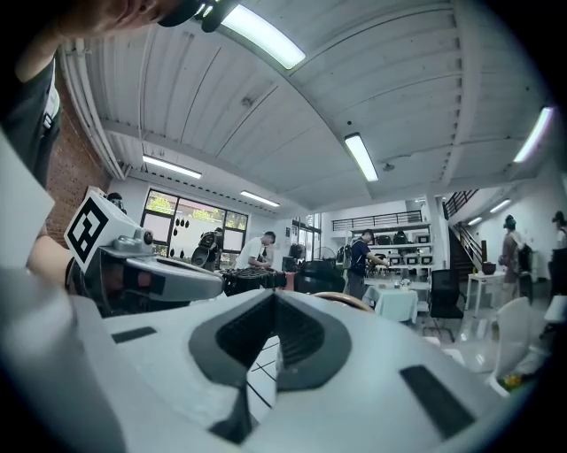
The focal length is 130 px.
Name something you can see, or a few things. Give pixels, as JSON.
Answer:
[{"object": "handle", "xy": [347, 300]}]

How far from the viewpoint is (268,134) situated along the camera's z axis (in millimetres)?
1767

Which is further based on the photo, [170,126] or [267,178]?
[267,178]

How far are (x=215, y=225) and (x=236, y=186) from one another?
66.13 inches

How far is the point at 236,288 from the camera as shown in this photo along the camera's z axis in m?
1.203

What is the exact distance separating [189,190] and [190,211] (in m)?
0.647

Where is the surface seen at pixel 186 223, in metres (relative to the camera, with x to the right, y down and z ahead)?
(-2.810, -0.075, 3.731)

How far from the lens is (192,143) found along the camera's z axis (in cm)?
193.2

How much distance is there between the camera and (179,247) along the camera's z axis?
11.645 feet

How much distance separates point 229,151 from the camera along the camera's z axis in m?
2.183

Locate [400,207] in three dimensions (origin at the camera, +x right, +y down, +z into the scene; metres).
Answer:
(7.261, -1.072, 6.119)

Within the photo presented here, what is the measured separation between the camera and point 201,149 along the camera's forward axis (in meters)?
2.108

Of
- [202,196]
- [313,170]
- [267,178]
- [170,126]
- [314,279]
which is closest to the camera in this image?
[314,279]

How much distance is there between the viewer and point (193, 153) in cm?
204.1

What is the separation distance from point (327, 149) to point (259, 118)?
1158mm

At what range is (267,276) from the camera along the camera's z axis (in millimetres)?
1715

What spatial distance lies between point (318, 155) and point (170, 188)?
158.46 inches

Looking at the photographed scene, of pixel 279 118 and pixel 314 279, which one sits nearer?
pixel 314 279
